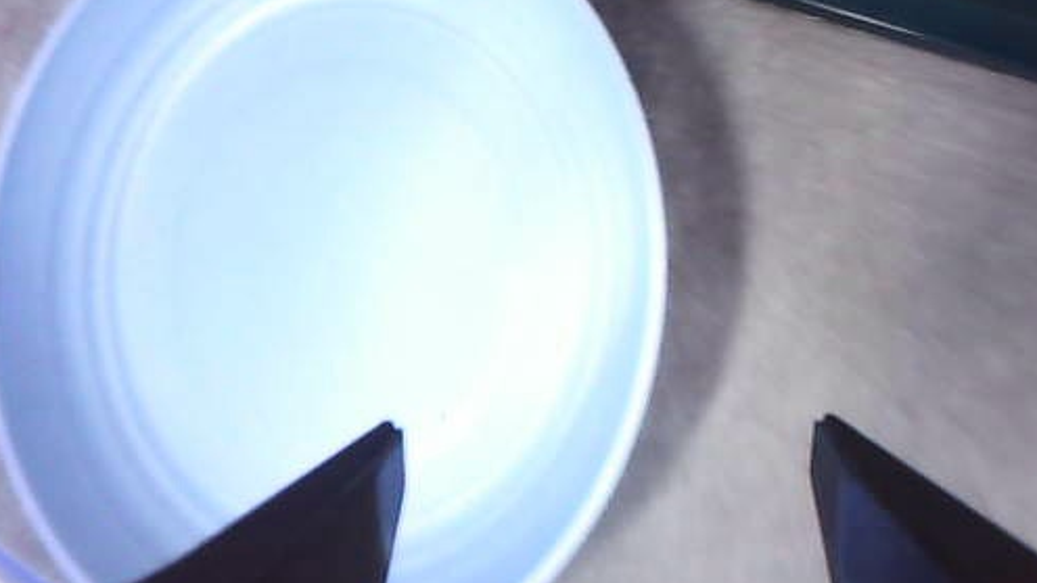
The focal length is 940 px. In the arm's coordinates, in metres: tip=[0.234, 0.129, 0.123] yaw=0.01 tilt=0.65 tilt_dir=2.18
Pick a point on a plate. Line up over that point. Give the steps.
Plate: pixel (318, 249)
Spot straight below the gripper: (776, 418)
Gap right in the image ≈ -0.124 m
Gap up in the image ≈ 0.042 m
Image right, in the arm's axes = (cos(yaw), sin(yaw)) = (cos(0.01), sin(0.01)) = (1.000, 0.010)
Image up, in the arm's axes = (-sin(yaw), cos(yaw)) = (-0.010, 1.000)
Move = gap right * image right + gap up * image up = -0.124 * (1.000, 0.010) + 0.042 * (-0.010, 1.000) = (-0.124, 0.041) m
Goal = tip + move = (0.234, 0.129) + (-0.124, 0.041) = (0.110, 0.170) m
Distance to move = sqrt((-0.124)^2 + 0.041^2) = 0.131 m
Lined up before the move (within 0.02 m)? 0.131 >= 0.02, so no
